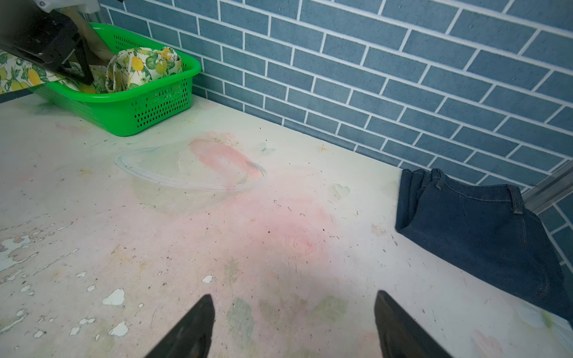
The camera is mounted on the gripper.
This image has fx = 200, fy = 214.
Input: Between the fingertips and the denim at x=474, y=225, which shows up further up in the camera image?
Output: the denim at x=474, y=225
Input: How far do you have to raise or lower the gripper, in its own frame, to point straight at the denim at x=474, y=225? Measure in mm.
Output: down: 144 mm
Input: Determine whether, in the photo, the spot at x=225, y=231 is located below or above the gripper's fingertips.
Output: above
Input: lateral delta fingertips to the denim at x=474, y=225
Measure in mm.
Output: right: 346 mm
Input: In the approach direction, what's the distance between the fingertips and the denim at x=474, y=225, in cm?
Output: 24.5 cm
